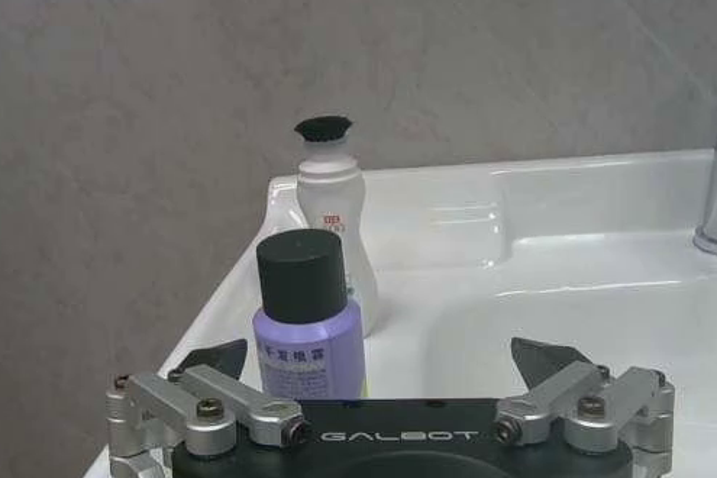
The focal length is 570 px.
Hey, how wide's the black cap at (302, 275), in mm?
~32 millimetres
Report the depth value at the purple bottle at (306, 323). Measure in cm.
~21.1 centimetres
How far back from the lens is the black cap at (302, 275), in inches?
~8.2 inches
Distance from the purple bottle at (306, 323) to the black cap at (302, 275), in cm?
~1.8 centimetres
